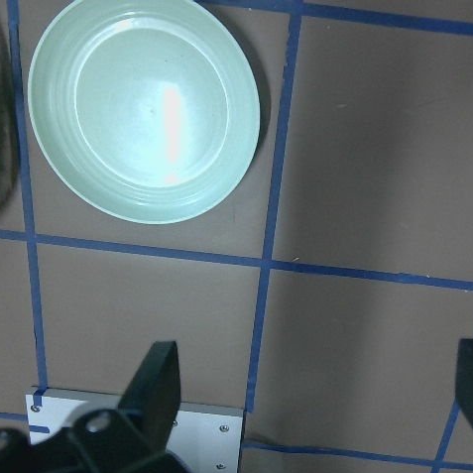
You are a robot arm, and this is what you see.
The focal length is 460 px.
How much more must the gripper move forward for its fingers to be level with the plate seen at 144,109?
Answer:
~27.3 centimeters
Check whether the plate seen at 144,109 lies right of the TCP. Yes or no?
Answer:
No
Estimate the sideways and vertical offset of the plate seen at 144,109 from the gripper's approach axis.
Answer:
Left by 14.1 centimeters; up by 9.6 centimeters
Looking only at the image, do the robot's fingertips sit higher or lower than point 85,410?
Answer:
Higher
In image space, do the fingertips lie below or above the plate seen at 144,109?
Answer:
Below
